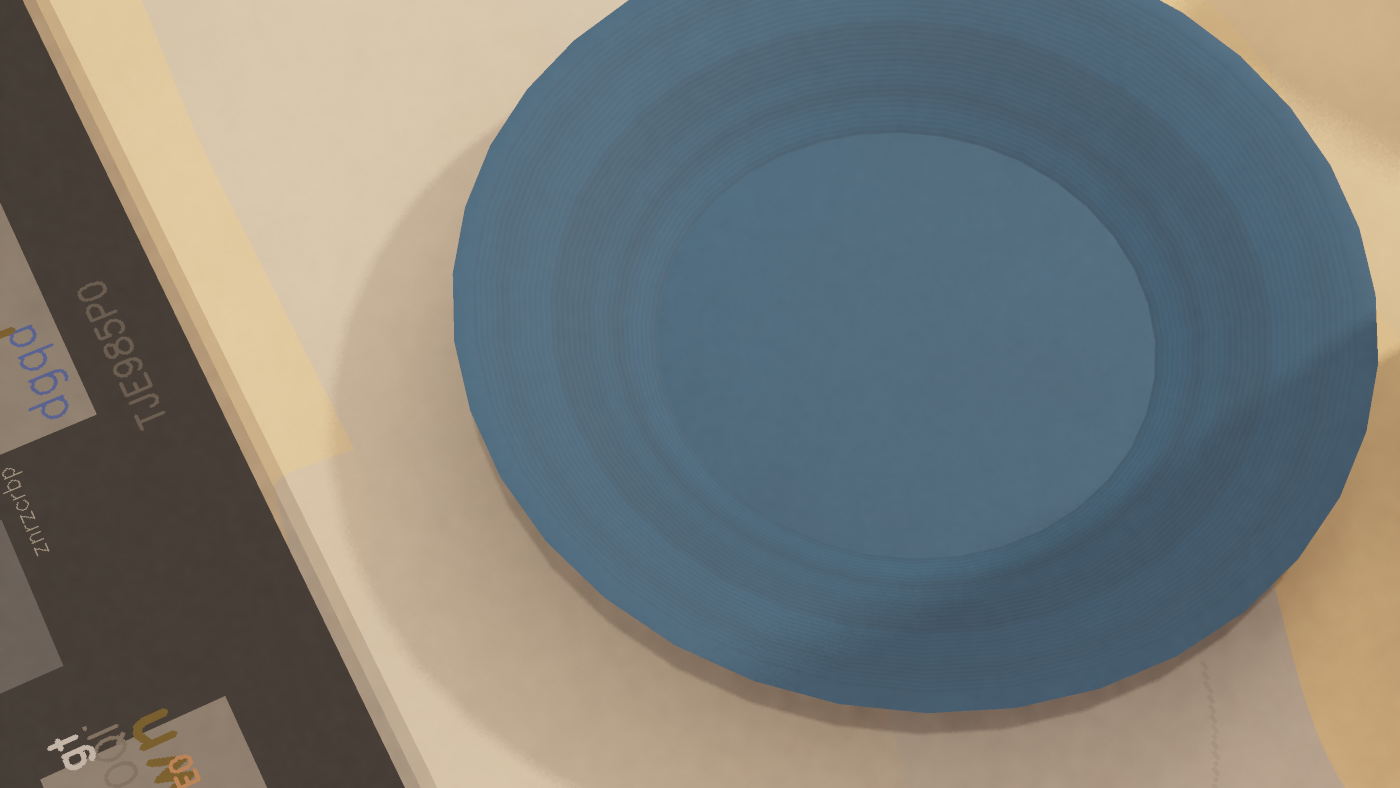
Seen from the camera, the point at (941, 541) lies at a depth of 37.4 cm.
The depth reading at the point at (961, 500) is 37.8 cm.
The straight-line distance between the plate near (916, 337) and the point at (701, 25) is 6.4 cm.
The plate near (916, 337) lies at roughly 39.3 cm from the camera.
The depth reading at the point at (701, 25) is 40.8 cm.
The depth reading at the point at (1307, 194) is 39.1 cm.
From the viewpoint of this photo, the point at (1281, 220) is 39.1 cm away.
